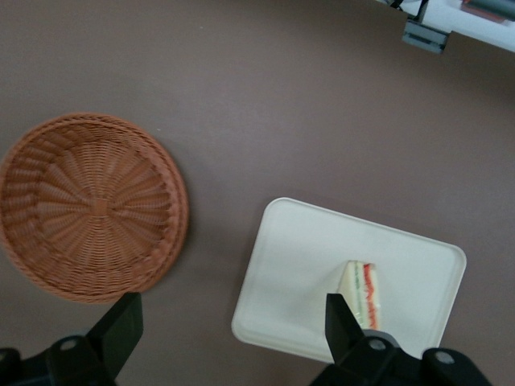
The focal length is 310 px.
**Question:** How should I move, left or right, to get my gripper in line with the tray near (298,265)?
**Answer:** right

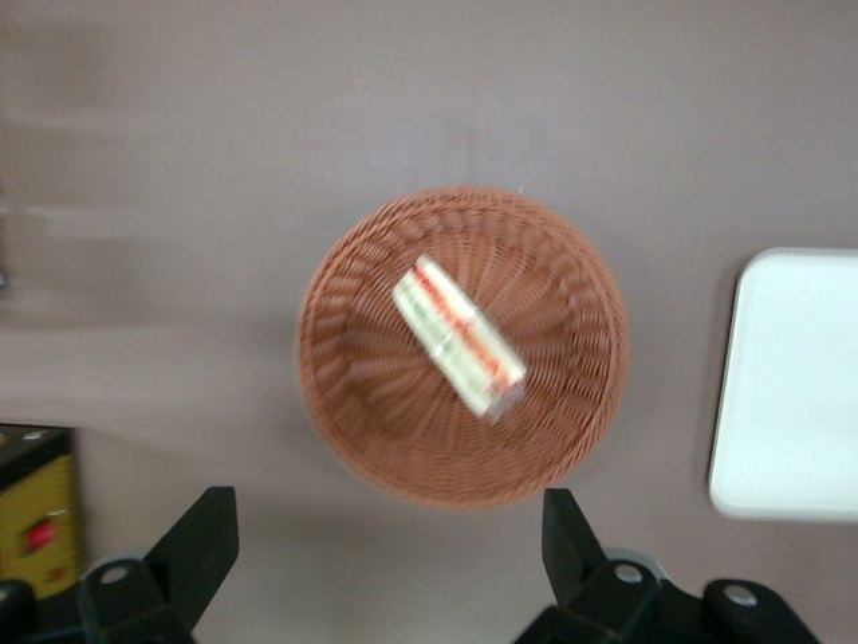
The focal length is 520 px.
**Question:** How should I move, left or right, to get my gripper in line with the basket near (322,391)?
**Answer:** left

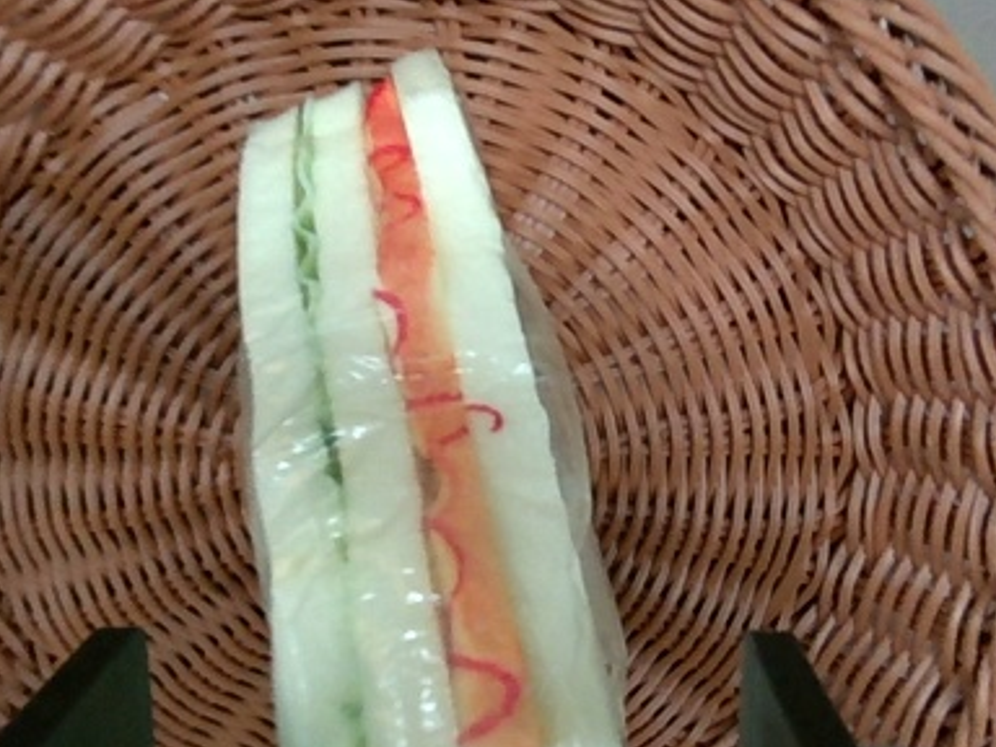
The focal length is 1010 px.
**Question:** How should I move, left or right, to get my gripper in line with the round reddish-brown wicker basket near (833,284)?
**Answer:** right

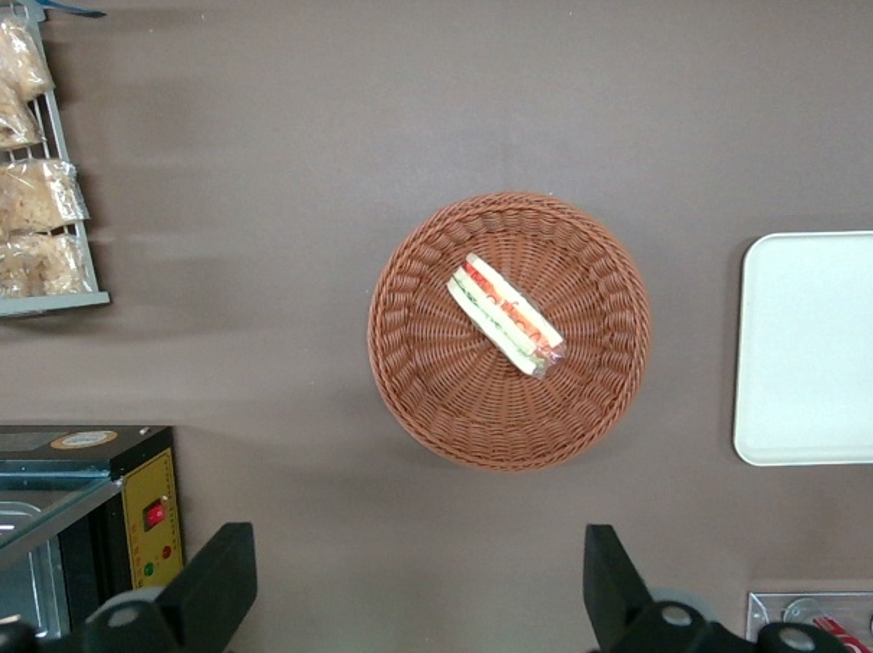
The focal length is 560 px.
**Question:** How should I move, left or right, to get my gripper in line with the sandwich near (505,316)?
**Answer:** right

